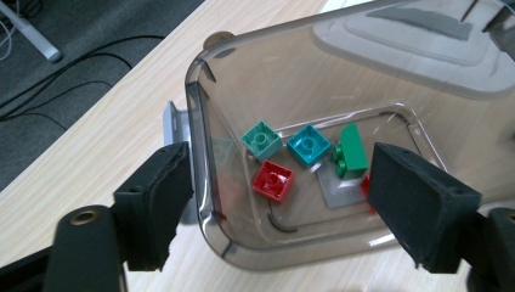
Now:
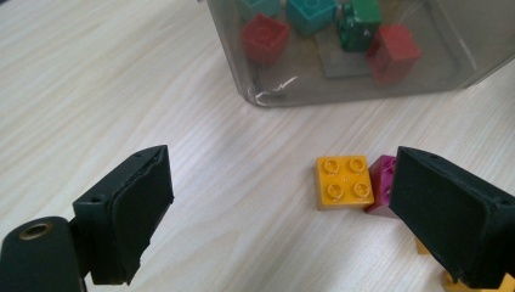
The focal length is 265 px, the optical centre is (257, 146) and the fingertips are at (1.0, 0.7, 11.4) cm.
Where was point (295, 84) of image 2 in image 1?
[302, 218]
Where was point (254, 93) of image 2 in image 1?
[270, 231]
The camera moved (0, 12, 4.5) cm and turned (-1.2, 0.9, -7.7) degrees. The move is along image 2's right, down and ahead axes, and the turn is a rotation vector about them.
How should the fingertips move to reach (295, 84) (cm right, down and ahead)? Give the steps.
Same point in image 1: (302, 218)
Lens distortion: small
Corrected for the turn = (302, 218) rotated by (1.2, -0.9, 7.7) degrees = (288, 217)
Shift in y = 217 - 84 = 133 px
Pixels from centre = 217 - 146 = 71 px
Depth = (focal length * move down - pixels from centre * move ahead) / shift = (265 * 12 - 71 * 4.5) / 133 = (3180 - 319.5) / 133 = 2860.5 / 133 = 21.5 cm
Right of the camera = (x - centre x) * depth / focal length = (295 - 257) * 21.5 / 265 = 3.1 cm
Down from the camera = (y - centre y) * depth / focal length = (84 - 146) * 21.5 / 265 = -5.0 cm
From the fingertips = (right, down, depth) - fingertips = (3.1, -5.0, 21.5) - (1.0, 0.7, 11.4) = (2.1, -5.7, 10.1) cm
Between the fingers? no
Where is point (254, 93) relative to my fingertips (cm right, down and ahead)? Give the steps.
Same point in image 1: (270, 231)
Lens distortion: small
Corrected for the turn = (270, 231) rotated by (1.2, -0.9, 7.7) degrees = (255, 226)
Shift in y = 226 - 93 = 133 px
Pixels from centre = 226 - 146 = 80 px
Depth = (focal length * move down - pixels from centre * move ahead) / shift = (265 * 12 - 80 * 4.5) / 133 = (3180 - 360) / 133 = 2820 / 133 = 21.2 cm
Right of the camera = (x - centre x) * depth / focal length = (254 - 257) * 21.2 / 265 = -0.2 cm
Down from the camera = (y - centre y) * depth / focal length = (93 - 146) * 21.2 / 265 = -4.2 cm
From the fingertips = (right, down, depth) - fingertips = (-0.2, -4.2, 21.2) - (1.0, 0.7, 11.4) = (-1.2, -4.9, 9.8) cm
Between the fingers? no
